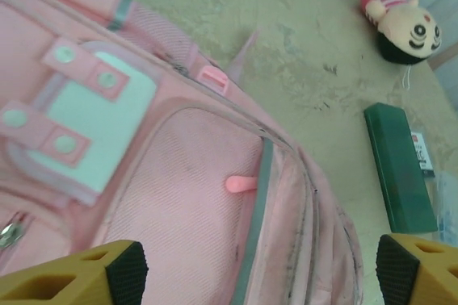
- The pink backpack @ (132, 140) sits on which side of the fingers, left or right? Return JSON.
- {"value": "left"}
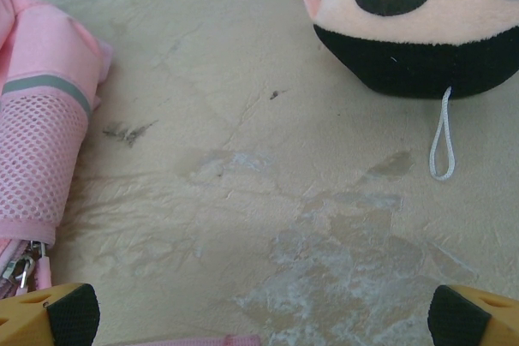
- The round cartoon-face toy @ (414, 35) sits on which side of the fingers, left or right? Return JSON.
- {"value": "right"}
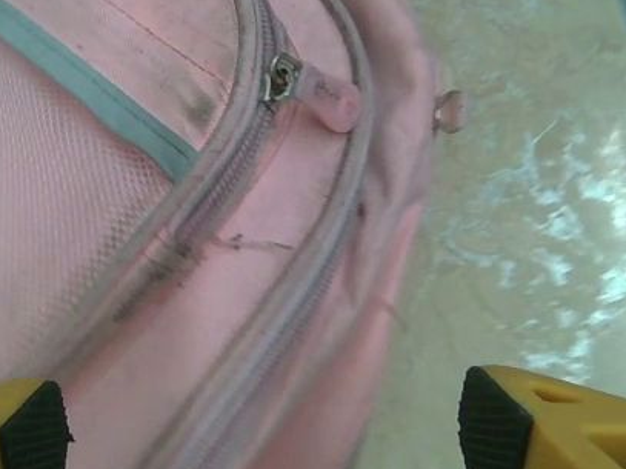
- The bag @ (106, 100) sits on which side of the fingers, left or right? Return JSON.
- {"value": "left"}
